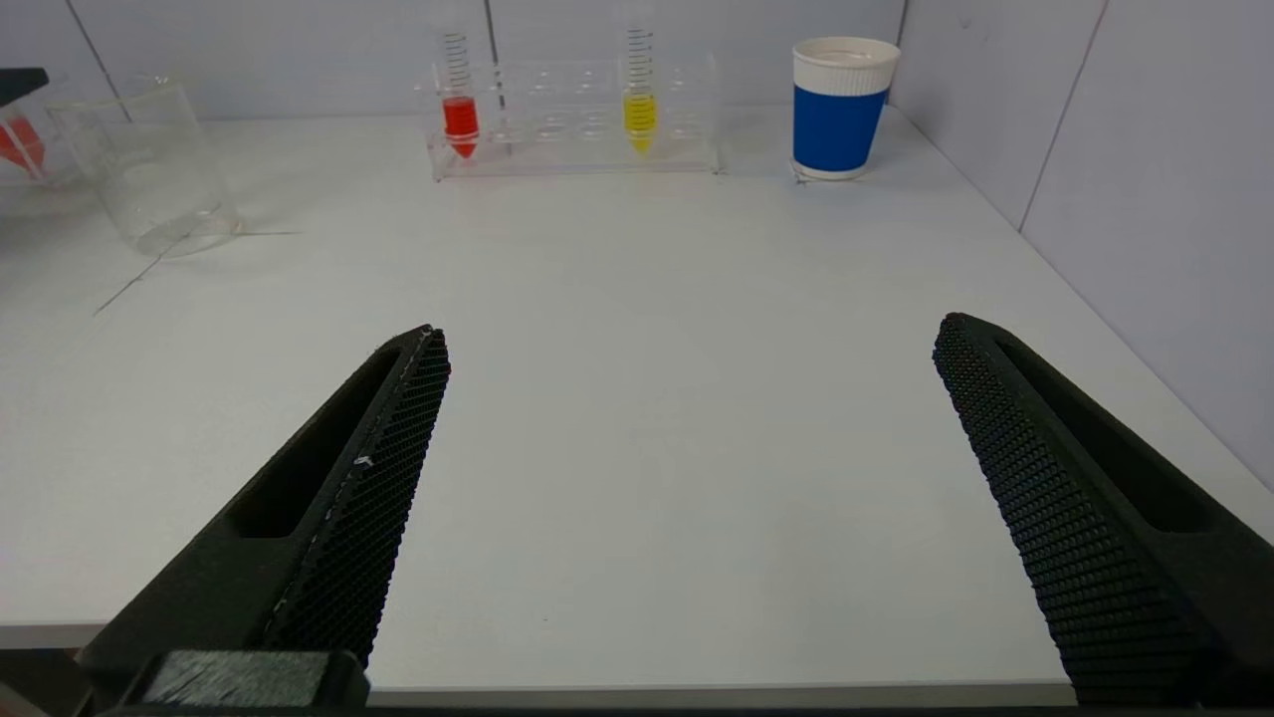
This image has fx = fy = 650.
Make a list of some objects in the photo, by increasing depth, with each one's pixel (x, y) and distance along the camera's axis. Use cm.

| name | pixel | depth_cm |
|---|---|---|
| clear glass beaker | [144, 152] | 40.6 |
| blue paper cup | [841, 84] | 46.1 |
| test tube | [640, 106] | 50.5 |
| test tube | [459, 108] | 51.7 |
| clear test tube rack | [546, 118] | 62.2 |

